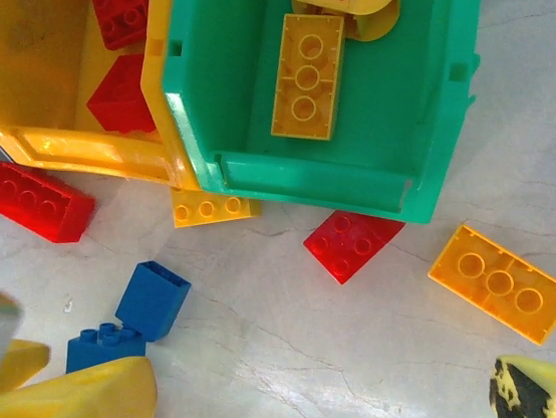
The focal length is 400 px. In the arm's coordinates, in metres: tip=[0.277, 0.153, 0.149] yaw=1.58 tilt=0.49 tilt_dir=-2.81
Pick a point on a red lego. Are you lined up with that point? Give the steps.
Red lego: at (352, 244)
Where the gripper would land: (361, 290)
Error right in the image ~ -0.003 m
Error up in the image ~ 0.027 m
Image right, in the arm's axes = (cos(yaw), sin(yaw)) = (cos(1.58), sin(1.58)) = (-0.009, 1.000)
Image up, in the arm's axes = (-sin(yaw), cos(yaw)) = (-1.000, -0.009)
Move = error right * image right + error up * image up = -0.003 * (-0.009, 1.000) + 0.027 * (-1.000, -0.009) = (-0.027, -0.003) m
New position = tip + move = (0.277, 0.153) + (-0.027, -0.003) = (0.250, 0.150) m
Length of the move = sqrt((-0.027)**2 + (-0.003)**2) = 0.027 m
Lined up (within 0.02 m)? 0.027 >= 0.02, so no
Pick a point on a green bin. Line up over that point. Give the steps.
Green bin: at (320, 177)
Where the gripper would land: (361, 290)
Error right in the image ~ -0.015 m
Error up in the image ~ 0.059 m
Image right, in the arm's axes = (cos(yaw), sin(yaw)) = (cos(1.58), sin(1.58)) = (-0.009, 1.000)
Image up, in the arm's axes = (-sin(yaw), cos(yaw)) = (-1.000, -0.009)
Move = error right * image right + error up * image up = -0.015 * (-0.009, 1.000) + 0.059 * (-1.000, -0.009) = (-0.059, -0.016) m
New position = tip + move = (0.277, 0.153) + (-0.059, -0.016) = (0.218, 0.137) m
Length of the move = sqrt((-0.059)**2 + (-0.016)**2) = 0.061 m
Lined up before moving (within 0.02 m)? 0.061 >= 0.02, so no
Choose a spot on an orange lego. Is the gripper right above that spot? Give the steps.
Orange lego: at (502, 283)
Where the gripper would land: (361, 290)
Error right in the image ~ 0.072 m
Error up in the image ~ 0.007 m
Image right, in the arm's axes = (cos(yaw), sin(yaw)) = (cos(1.58), sin(1.58)) = (-0.009, 1.000)
Image up, in the arm's axes = (-sin(yaw), cos(yaw)) = (-1.000, -0.009)
Move = error right * image right + error up * image up = 0.072 * (-0.009, 1.000) + 0.007 * (-1.000, -0.009) = (-0.008, 0.072) m
New position = tip + move = (0.277, 0.153) + (-0.008, 0.072) = (0.269, 0.225) m
Length of the move = sqrt((-0.008)**2 + 0.072**2) = 0.072 m
Lined up (within 0.02 m)? 0.072 >= 0.02, so no
